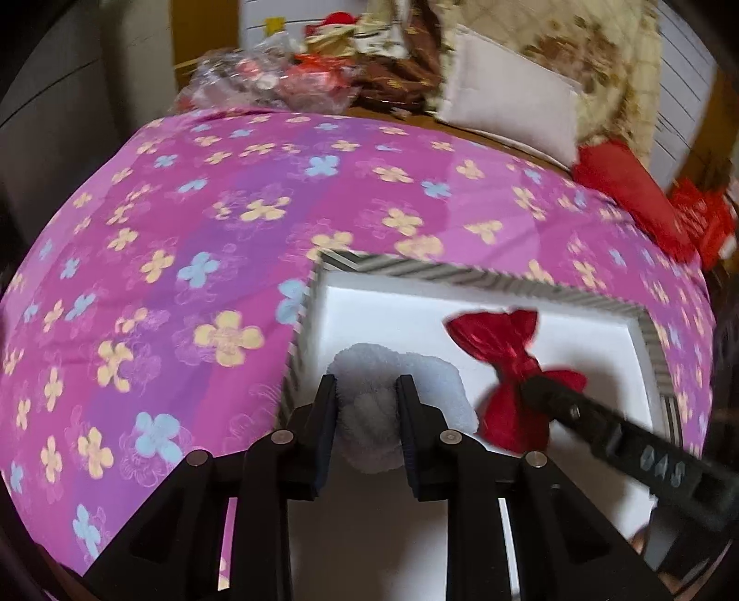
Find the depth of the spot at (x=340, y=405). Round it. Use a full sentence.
The depth of the spot at (x=340, y=405) is 11 cm.
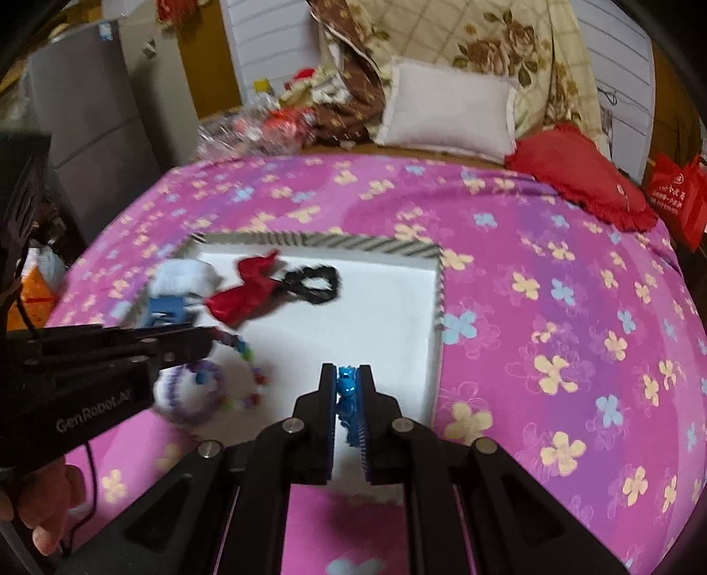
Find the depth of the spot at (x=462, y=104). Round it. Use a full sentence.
The depth of the spot at (x=462, y=104) is 56 cm.
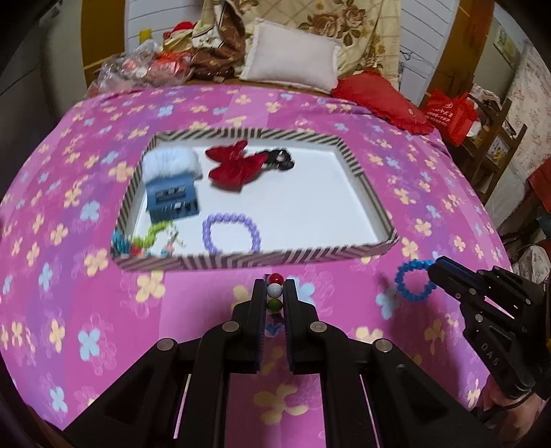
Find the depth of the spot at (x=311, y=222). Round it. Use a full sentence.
The depth of the spot at (x=311, y=222) is 27 cm.
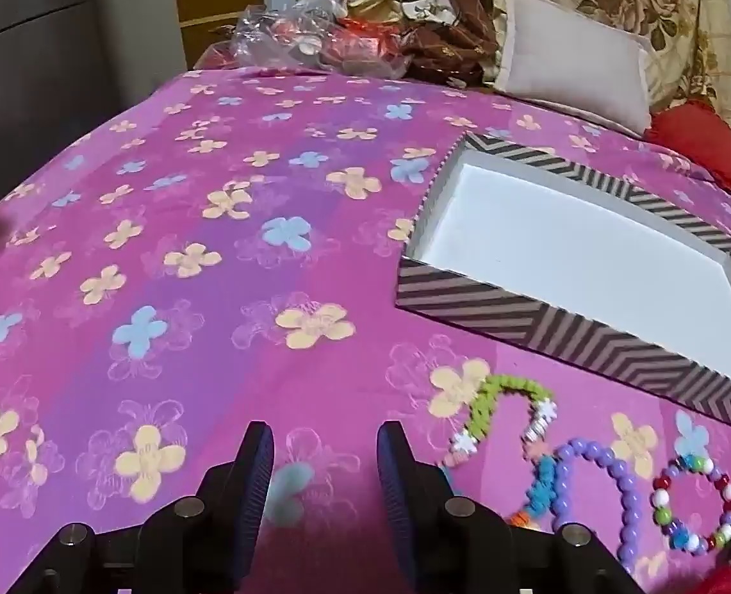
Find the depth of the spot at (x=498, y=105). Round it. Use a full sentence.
The depth of the spot at (x=498, y=105) is 59 cm.
